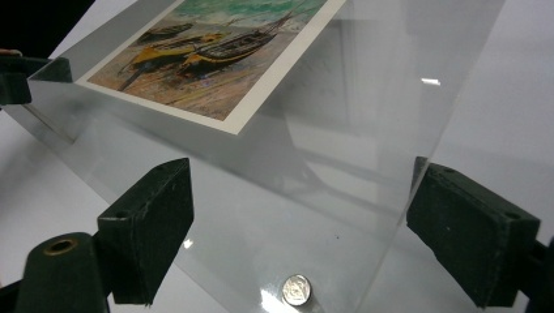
does the spot at pixel (81,241) sit closer to the lens than the spot at pixel (553,127) does
Answer: yes
Depth reading at the spot at pixel (238,290)? Round it. Use a full sentence.
Answer: From the lens, the spot at pixel (238,290) is about 0.14 meters away.
The spot at pixel (345,171) — depth? Round it. Use a full sentence.
Answer: Along the camera's viewing axis, the spot at pixel (345,171) is 0.15 meters out.
What's the depth of the spot at pixel (166,47) in this frame? Round it. Use a full sentence.
Answer: The scene depth at the spot at pixel (166,47) is 0.20 meters.
